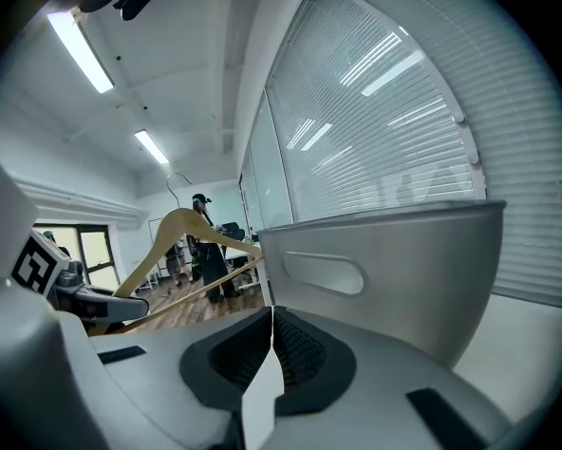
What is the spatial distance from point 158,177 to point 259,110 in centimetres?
392.6

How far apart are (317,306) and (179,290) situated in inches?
135.63

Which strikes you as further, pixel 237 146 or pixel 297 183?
pixel 237 146

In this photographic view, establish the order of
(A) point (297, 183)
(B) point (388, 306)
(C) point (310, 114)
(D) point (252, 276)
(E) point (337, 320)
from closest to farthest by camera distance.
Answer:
(B) point (388, 306)
(E) point (337, 320)
(C) point (310, 114)
(A) point (297, 183)
(D) point (252, 276)

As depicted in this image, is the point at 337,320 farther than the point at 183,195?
No

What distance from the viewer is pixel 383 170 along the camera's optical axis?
18.04 inches

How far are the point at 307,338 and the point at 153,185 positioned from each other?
5.20 m

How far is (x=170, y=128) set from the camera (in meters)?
2.34

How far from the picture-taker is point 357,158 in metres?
0.55

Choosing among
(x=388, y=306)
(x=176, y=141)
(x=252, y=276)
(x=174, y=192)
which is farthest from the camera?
(x=174, y=192)

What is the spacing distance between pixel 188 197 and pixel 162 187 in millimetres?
913

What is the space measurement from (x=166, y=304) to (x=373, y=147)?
3216mm

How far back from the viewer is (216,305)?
5.906 feet

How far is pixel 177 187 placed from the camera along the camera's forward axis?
3.60 m

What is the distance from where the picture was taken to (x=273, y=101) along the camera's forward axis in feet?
3.62

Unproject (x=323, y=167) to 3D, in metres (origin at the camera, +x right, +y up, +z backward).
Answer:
(0.238, 0.324, -0.766)

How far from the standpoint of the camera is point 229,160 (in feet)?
13.57

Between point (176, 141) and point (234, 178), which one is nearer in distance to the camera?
point (176, 141)

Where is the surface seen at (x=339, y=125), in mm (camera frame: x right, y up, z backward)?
(279, 473, -588)

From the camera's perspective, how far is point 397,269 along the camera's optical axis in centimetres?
6.2

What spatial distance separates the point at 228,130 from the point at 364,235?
397.1 cm

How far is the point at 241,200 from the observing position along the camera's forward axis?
419.4 centimetres

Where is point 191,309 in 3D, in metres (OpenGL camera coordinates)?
(-1.331, -1.257, -1.695)
